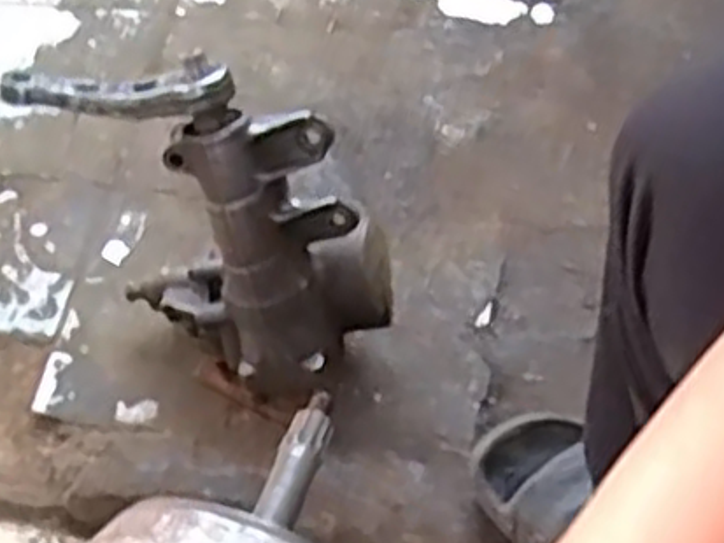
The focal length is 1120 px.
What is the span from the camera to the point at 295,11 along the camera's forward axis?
1.25 m

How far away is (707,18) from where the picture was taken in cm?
119.8

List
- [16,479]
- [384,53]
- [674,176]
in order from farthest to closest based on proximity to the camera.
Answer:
[384,53]
[16,479]
[674,176]

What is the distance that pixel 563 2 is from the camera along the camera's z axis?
1.24 metres

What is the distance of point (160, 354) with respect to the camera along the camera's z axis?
100.1cm

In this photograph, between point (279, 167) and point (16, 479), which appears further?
point (16, 479)

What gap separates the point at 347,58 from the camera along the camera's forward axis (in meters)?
1.19

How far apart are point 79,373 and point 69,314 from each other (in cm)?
6.8

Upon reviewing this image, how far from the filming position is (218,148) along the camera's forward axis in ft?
2.70

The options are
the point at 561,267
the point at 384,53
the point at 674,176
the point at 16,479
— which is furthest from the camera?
the point at 384,53

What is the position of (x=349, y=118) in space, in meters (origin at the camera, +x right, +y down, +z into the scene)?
(-0.013, -0.155, 1.145)

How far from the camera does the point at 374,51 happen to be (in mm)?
1200

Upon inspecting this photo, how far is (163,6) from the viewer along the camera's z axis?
1254 millimetres

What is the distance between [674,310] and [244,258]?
0.43 meters

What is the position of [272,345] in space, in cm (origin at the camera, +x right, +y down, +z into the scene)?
(-7.2, 6.0, 89.9)

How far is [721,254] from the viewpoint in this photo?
502 mm

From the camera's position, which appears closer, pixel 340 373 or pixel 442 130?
pixel 340 373

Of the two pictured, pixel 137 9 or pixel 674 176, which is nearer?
pixel 674 176

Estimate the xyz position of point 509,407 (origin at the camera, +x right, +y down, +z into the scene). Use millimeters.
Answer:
(127, 118, 971)

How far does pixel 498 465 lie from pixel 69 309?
0.43 meters

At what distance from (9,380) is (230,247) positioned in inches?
11.17

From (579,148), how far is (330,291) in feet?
1.09

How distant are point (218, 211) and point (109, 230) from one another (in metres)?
0.27
